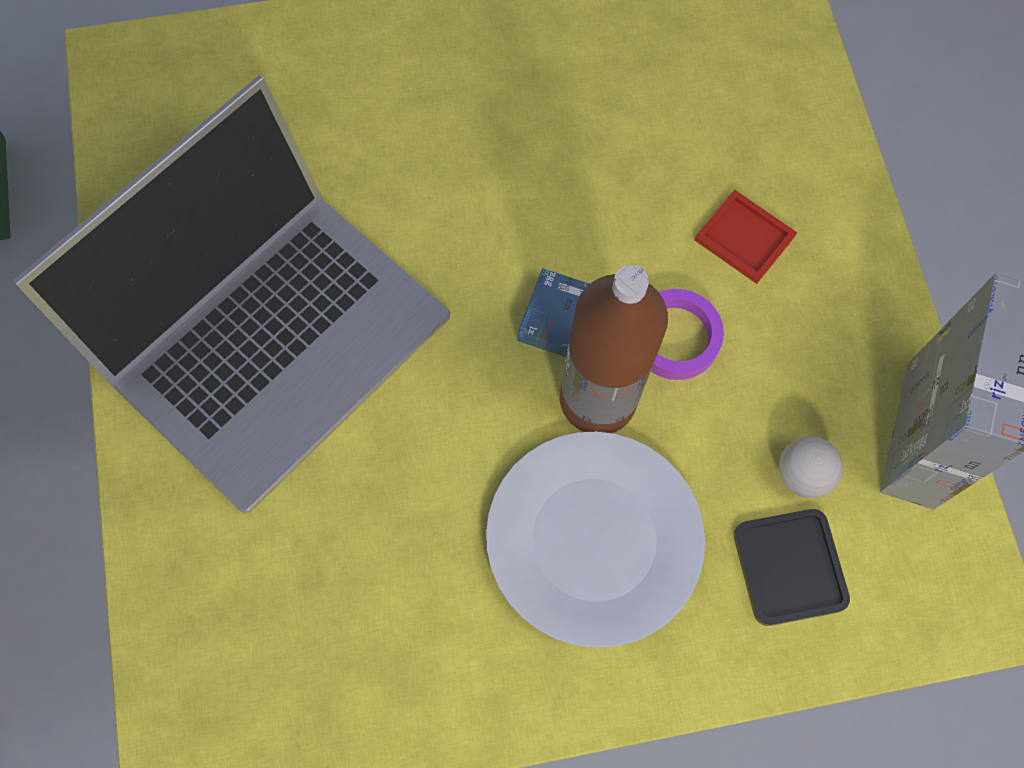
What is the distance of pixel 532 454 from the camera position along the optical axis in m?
1.25

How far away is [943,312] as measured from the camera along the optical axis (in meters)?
2.34

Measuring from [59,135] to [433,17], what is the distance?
4.287ft

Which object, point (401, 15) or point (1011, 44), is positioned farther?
point (1011, 44)

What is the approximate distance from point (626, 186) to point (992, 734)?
4.331 ft

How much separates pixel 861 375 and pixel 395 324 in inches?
21.08

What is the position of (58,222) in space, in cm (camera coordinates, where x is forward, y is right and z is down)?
(236.9, -94.0, -33.5)

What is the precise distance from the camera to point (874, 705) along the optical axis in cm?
207.2

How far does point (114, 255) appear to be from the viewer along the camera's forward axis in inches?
46.08

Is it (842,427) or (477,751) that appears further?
(842,427)

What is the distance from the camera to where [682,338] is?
4.323ft

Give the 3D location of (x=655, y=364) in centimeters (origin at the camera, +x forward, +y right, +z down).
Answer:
(128.0, 16.1, -2.2)

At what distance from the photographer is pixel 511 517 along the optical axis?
4.030 ft

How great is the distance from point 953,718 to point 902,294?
42.12 inches

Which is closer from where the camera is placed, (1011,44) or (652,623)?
(652,623)

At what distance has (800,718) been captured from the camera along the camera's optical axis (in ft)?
6.76

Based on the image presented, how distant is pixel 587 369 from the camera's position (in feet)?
3.64
